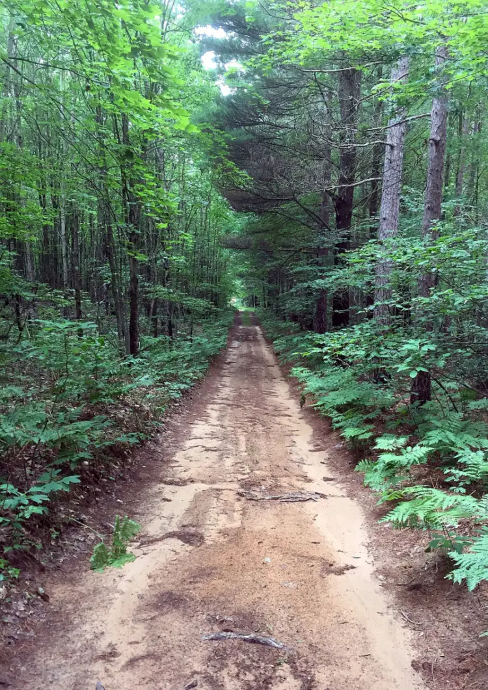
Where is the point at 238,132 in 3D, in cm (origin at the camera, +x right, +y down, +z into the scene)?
(-17, -650, 1181)

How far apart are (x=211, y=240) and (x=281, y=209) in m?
10.2

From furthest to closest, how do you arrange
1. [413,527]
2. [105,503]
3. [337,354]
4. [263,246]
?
[263,246], [337,354], [105,503], [413,527]

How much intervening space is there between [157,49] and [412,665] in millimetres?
5836

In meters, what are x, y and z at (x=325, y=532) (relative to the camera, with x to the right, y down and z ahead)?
(0.88, 2.02, 4.13)

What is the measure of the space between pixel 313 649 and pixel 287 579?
74cm

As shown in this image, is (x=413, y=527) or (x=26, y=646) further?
(x=413, y=527)

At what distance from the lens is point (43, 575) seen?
3180mm

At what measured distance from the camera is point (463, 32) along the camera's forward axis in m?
4.35

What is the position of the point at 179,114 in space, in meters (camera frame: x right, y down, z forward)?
(-0.77, -2.75, 4.60)

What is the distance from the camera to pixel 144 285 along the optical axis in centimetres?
1298

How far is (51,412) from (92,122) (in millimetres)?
5981

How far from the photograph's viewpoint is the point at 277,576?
3330 mm

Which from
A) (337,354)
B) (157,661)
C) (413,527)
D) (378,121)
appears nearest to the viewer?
(157,661)

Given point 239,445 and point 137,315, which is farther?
point 137,315

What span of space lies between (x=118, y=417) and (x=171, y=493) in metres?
1.78

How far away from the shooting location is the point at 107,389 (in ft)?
19.8

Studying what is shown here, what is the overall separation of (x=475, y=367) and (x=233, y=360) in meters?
12.7

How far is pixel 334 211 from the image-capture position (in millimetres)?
14055

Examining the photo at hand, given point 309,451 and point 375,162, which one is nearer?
point 309,451

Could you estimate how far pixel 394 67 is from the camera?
6773mm

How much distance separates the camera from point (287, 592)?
313 cm

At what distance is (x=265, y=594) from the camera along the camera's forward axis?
309 cm
